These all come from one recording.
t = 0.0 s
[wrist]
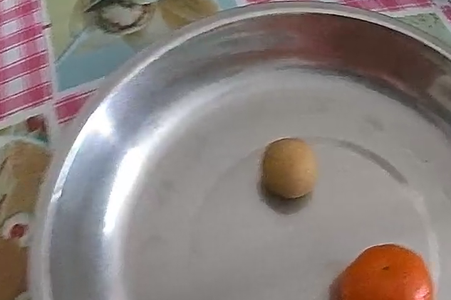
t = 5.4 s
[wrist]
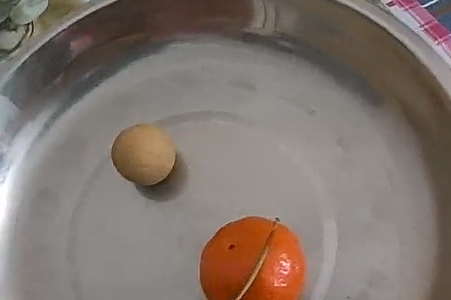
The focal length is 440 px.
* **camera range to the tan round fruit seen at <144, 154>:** 16.7 cm
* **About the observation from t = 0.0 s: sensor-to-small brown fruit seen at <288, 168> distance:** 17.3 cm
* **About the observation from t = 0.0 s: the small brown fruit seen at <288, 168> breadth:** 2.4 cm
